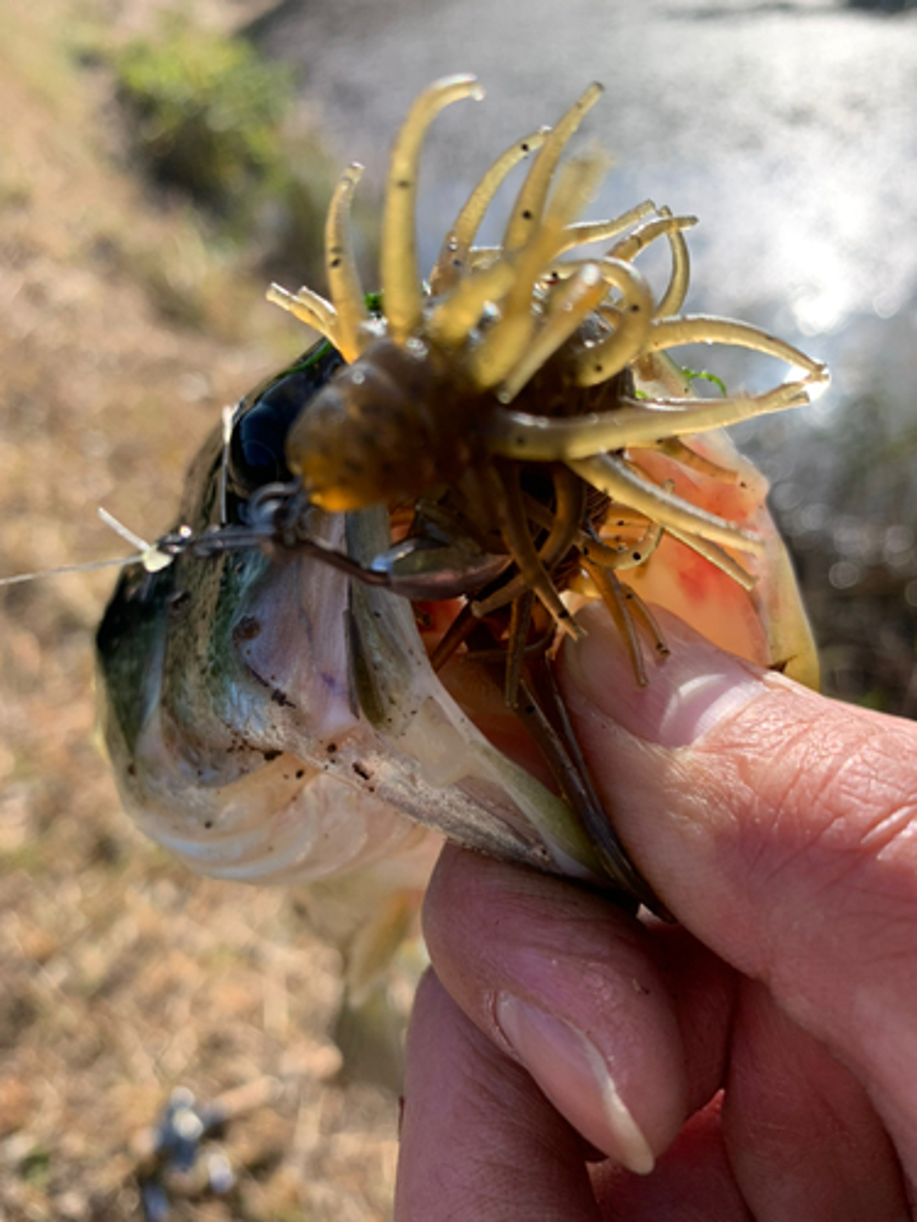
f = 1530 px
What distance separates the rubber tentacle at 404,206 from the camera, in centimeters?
14.1
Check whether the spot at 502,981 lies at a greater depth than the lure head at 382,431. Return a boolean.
true
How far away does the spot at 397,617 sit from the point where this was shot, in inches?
6.7
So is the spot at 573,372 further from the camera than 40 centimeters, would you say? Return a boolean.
false
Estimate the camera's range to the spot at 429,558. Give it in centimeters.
15.3
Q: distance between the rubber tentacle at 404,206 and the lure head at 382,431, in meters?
0.021
